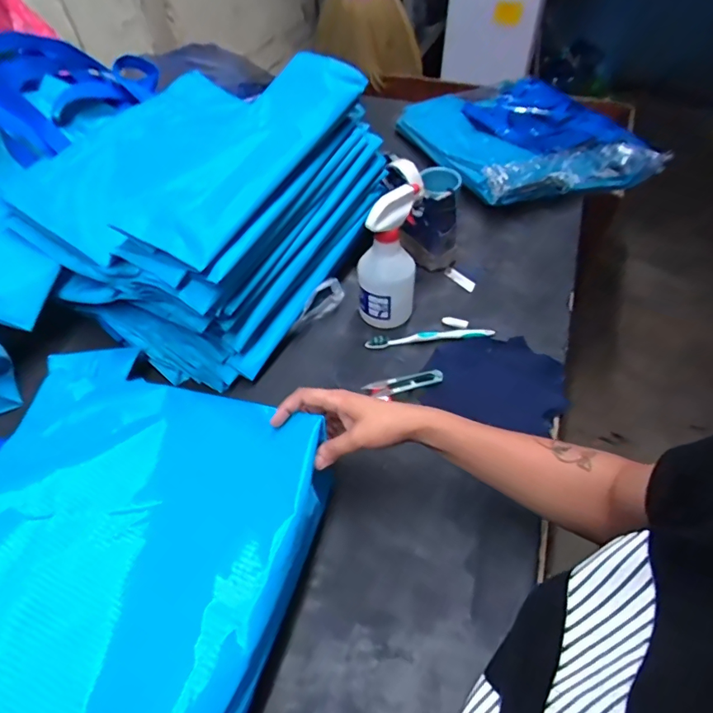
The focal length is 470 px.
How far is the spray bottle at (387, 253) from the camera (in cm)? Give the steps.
Endpoints: (396, 158), (380, 328)
Physical size: about 22.2 cm
Apparent size = sqrt((396 - 380)^2 + (328 - 158)^2) = 171 px
Distance = focal length * physical size / apparent size = 470 * 22.2 / 171 = 61.0 cm
